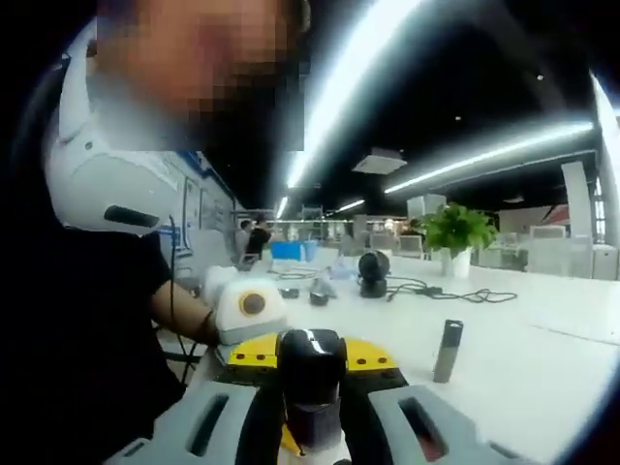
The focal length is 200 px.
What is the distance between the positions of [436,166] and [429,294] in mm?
4219

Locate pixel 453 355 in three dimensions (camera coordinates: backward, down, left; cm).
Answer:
(-17.4, 13.5, -15.6)

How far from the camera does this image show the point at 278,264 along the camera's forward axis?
124.5cm

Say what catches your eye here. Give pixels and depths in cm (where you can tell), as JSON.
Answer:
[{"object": "cap", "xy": [310, 360], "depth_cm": 8.1}, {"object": "table", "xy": [542, 349]}, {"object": "potted plant", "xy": [457, 237], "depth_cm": 66.8}, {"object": "tube", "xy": [448, 351], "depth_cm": 17.9}]

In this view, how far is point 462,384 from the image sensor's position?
6.17 inches

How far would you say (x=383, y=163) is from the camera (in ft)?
12.369

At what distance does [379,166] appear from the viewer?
3.913 meters

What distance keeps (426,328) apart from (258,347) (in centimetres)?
36.8

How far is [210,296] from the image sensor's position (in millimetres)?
193

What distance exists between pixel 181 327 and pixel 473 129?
3824mm

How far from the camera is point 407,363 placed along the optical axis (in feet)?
0.768

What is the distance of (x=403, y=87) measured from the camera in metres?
1.849

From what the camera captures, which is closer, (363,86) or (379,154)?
(363,86)

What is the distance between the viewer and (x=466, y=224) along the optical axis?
637 mm

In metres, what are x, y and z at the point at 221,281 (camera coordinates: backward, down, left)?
(-0.200, 0.045, 0.106)

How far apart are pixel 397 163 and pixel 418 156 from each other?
458 millimetres

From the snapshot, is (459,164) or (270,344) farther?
(459,164)

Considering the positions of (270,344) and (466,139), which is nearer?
(270,344)
